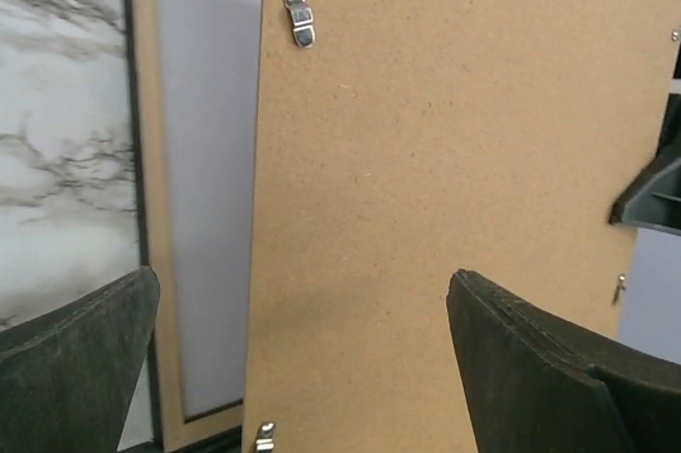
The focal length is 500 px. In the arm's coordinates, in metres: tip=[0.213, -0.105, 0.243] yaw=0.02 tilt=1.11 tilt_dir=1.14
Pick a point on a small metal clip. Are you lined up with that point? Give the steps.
Small metal clip: at (301, 17)
Spot straight below the gripper: (82, 267)
Error right in the image ≈ 0.009 m
Error up in the image ≈ 0.090 m
Image right, in the arm's axes = (cos(yaw), sin(yaw)) = (cos(0.02), sin(0.02)) = (1.000, 0.020)
Image up, in the arm's axes = (-sin(yaw), cos(yaw)) = (-0.020, 1.000)
Move = error right · image right + error up · image up = 0.009 · (1.000, 0.020) + 0.090 · (-0.020, 1.000) = (0.007, 0.090) m
New position = tip + move = (0.213, -0.105) + (0.007, 0.090) = (0.220, -0.015) m
Length of the move = √(0.007² + 0.090²) = 0.090 m
Lined up (within 0.02 m)? 0.090 ≥ 0.02, so no
